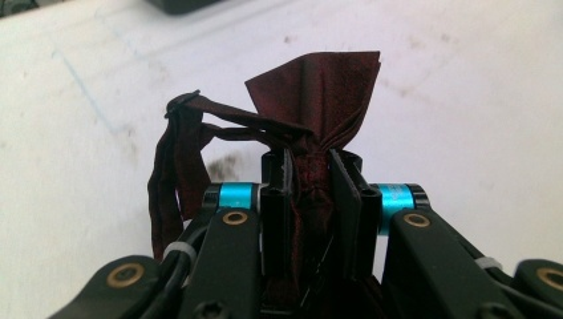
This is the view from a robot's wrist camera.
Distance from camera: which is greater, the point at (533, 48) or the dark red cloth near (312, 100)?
the point at (533, 48)

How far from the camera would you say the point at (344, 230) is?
8.4 centimeters

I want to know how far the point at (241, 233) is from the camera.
6.6 centimeters

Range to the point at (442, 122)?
19.7 centimeters

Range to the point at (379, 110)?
20.6 centimeters

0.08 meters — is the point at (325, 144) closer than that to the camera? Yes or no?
no

